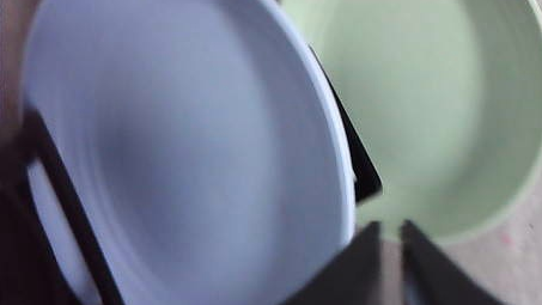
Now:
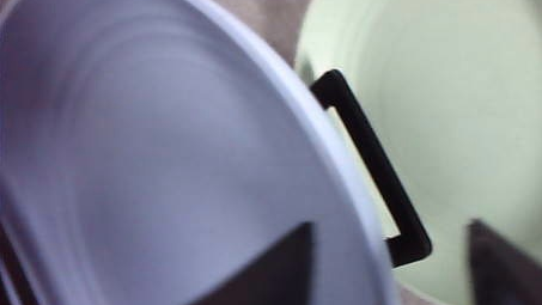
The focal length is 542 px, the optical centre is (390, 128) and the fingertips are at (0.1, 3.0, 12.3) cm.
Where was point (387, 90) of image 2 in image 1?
[346, 65]
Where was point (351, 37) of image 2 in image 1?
[317, 20]
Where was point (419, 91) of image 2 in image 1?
[372, 66]
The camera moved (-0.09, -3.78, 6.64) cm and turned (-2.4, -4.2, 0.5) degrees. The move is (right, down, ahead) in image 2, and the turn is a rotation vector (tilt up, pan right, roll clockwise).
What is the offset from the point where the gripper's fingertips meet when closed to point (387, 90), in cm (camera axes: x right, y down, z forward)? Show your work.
Match in image 1: (346, 65)
Lens distortion: small
With the camera's turn undone = (346, 65) rotated by (2.4, 4.2, -0.5) degrees = (385, 42)
Parallax in y = 42 − 90 = -48 px
Pixels from centre = 42 − 128 = -86 px
Depth = (focal length × move down − pixels from centre × move ahead) ÷ parallax = (542 × (-3.78) − (-86) × 6.64) ÷ (-48) = (-2048.76 − (-571.04)) ÷ (-48) = -1477.72 ÷ (-48) = 30.8 cm
Right of the camera = (x − centre x) × depth ÷ focal length = (387 − 390) × 30.8 ÷ 542 = -0.2 cm
Down from the camera = (y − centre y) × depth ÷ focal length = (90 − 128) × 30.8 ÷ 542 = -2.2 cm
From the fingertips = (right, down, depth) − fingertips = (-0.2, -2.2, 30.8) − (0.1, 3.0, 12.3) = (-0.3, -5.2, 18.5) cm
Would the fingertips close on that exact spot? no
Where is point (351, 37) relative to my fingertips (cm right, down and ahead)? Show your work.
Match in image 1: (317, 20)
Lens distortion: small
With the camera's turn undone = (317, 20) rotated by (2.4, 4.2, -0.5) degrees = (356, -2)
Parallax in y = -2 − 37 = -39 px
Pixels from centre = -2 − 128 = -130 px
Depth = (focal length × move down − pixels from centre × move ahead) ÷ parallax = (542 × (-3.78) − (-130) × 6.64) ÷ (-39) = (-2048.76 − (-863.2)) ÷ (-39) = -1185.56 ÷ (-39) = 30.4 cm
Right of the camera = (x − centre x) × depth ÷ focal length = (351 − 390) × 30.4 ÷ 542 = -2.2 cm
Down from the camera = (y − centre y) × depth ÷ focal length = (37 − 128) × 30.4 ÷ 542 = -5.1 cm
From the fingertips = (right, down, depth) − fingertips = (-2.2, -5.1, 30.4) − (0.1, 3.0, 12.3) = (-2.3, -8.1, 18.1) cm
Would the fingertips close on that exact spot? no
